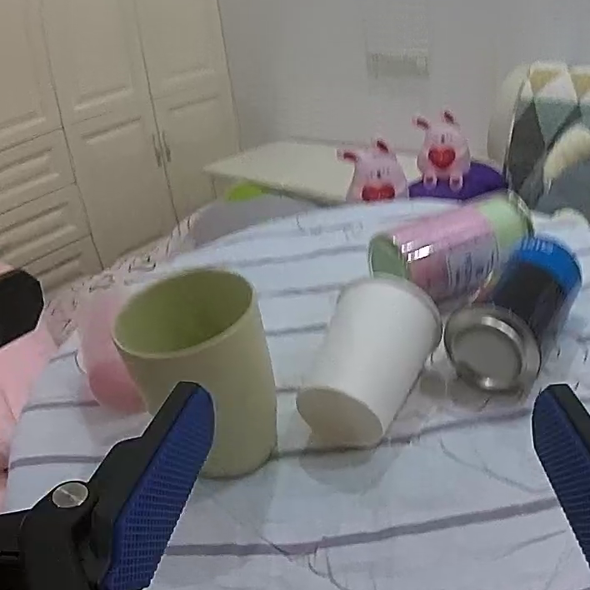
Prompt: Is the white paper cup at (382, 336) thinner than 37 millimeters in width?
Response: nope

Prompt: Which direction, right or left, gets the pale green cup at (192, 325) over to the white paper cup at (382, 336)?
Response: right

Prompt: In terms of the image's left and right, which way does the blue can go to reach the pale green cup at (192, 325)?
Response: left

